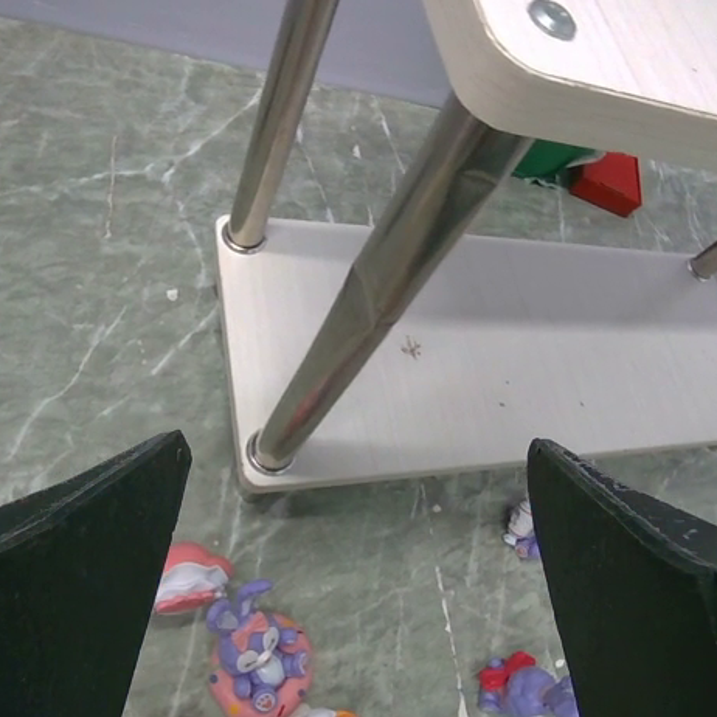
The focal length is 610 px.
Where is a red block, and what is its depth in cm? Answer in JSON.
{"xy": [609, 182], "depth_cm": 69.4}
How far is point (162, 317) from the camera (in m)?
0.448
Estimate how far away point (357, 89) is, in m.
0.644
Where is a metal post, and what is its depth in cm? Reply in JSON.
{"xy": [306, 22], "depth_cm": 28.2}
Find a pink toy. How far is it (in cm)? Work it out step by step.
Position in the image: (196, 573)
Endpoints: (186, 610), (204, 549)
Size in the image = √((204 − 186)² + (610 − 549)²) = 64 px
Physical size ≈ 3.3 cm
Distance from the camera = focal length × physical size / size in the image = 610 × 3.3 / 64 = 31.5 cm
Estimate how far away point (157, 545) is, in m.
0.132
